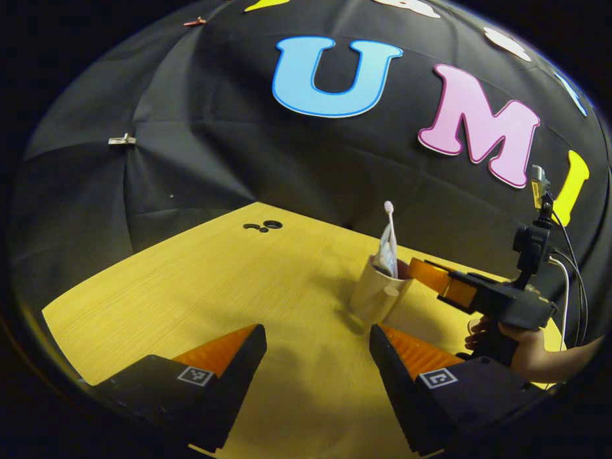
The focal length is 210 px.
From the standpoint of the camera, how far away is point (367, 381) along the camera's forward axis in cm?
17.9

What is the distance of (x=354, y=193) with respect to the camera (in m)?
0.561

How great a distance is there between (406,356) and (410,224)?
20.60 inches

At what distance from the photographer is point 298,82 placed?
420mm

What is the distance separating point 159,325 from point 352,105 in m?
0.609

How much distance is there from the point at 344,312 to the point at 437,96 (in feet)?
1.903

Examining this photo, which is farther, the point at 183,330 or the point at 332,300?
the point at 332,300

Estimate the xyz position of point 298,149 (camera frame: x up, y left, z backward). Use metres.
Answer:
(0.250, 0.023, -0.544)

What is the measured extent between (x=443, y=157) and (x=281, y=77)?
48.4 cm

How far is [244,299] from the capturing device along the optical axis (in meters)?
0.284

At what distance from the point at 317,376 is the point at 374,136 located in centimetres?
55.2

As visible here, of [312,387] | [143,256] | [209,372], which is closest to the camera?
[209,372]

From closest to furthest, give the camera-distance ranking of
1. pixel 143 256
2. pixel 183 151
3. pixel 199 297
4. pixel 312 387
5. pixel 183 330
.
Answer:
pixel 312 387
pixel 183 330
pixel 199 297
pixel 143 256
pixel 183 151

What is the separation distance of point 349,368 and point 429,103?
2.019 feet

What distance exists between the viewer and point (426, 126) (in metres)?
0.392

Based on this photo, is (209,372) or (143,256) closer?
(209,372)

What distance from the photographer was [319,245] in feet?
1.620

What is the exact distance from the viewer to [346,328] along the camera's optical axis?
10.34 inches

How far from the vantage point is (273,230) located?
52.2 cm

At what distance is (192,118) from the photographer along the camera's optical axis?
51.5cm

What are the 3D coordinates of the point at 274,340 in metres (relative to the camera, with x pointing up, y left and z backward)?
(-0.156, 0.042, -0.226)

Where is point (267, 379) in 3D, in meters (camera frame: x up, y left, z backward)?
(-0.182, 0.045, -0.168)

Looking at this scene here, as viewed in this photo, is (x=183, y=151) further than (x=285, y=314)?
Yes
